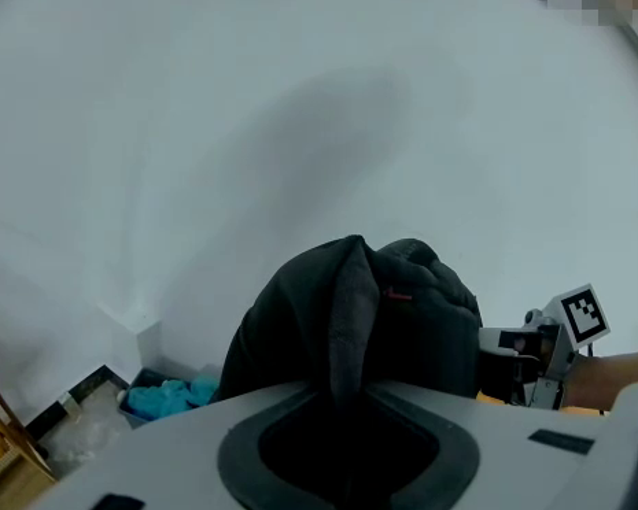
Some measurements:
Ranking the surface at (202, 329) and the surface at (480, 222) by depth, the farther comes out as the surface at (202, 329).
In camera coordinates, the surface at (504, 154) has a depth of 402 millimetres.
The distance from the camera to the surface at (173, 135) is 461 millimetres.
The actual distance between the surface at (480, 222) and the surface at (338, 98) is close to 468 millimetres.
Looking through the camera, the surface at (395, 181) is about 451 millimetres away.
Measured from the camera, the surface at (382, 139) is 434 millimetres away.
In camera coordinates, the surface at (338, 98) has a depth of 422 millimetres.
